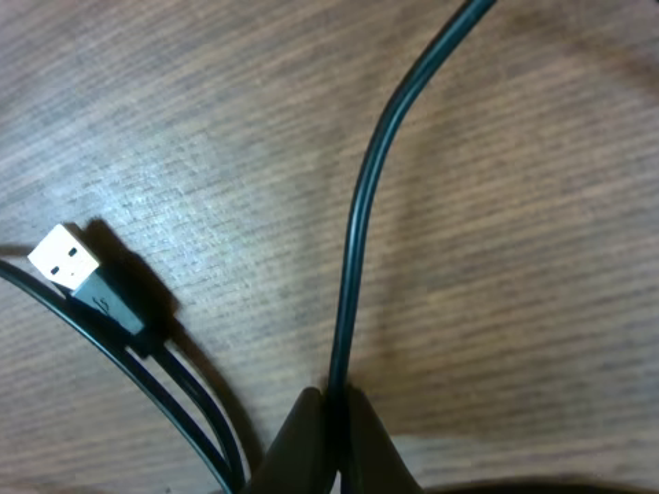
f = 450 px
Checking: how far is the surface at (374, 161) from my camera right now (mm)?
Depth: 81 mm.

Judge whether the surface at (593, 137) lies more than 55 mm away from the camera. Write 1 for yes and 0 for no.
1

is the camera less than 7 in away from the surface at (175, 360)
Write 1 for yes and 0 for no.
1

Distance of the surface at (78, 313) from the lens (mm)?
The depth is 103 mm.

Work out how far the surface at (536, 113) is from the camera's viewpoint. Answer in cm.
The surface at (536, 113) sits about 8.0 cm away.

